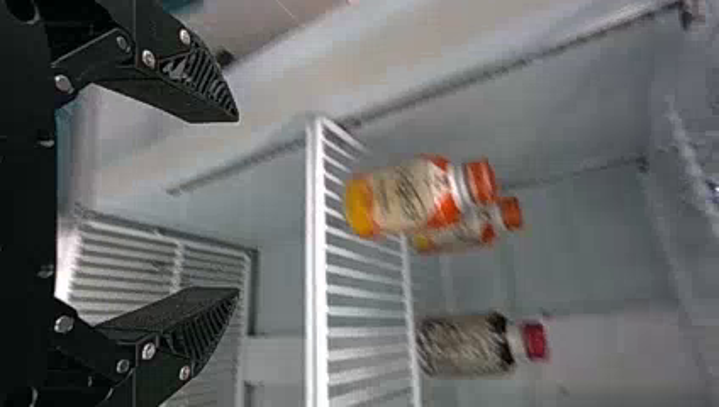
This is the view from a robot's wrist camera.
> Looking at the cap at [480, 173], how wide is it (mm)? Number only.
22
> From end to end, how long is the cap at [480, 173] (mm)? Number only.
34
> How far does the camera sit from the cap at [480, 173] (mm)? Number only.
294
